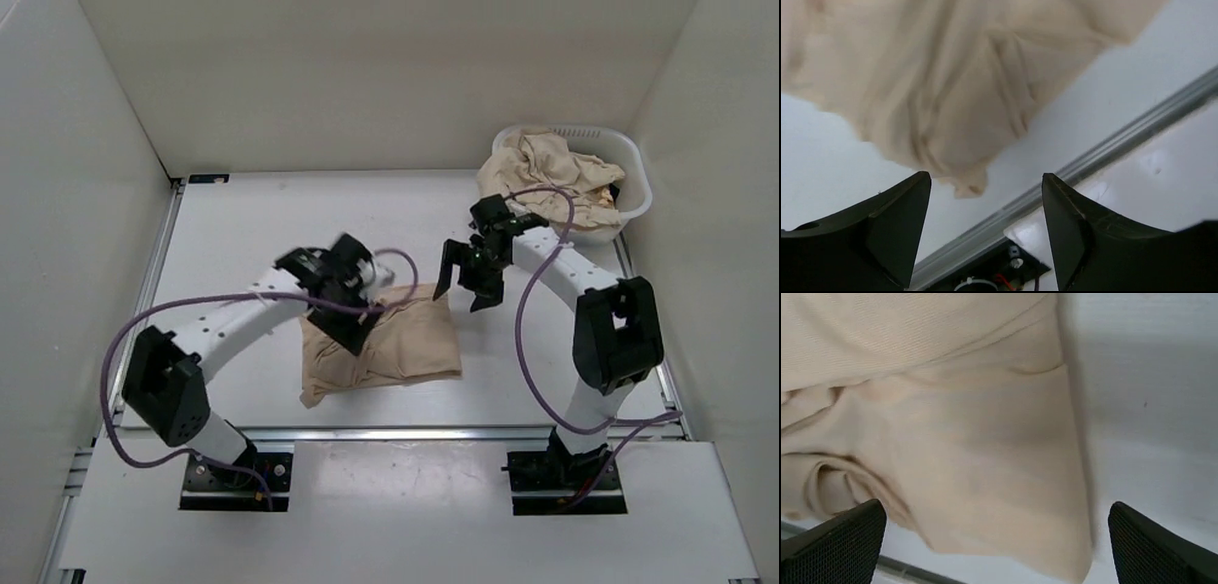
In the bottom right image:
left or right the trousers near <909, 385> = Left.
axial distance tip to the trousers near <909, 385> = 95 mm.
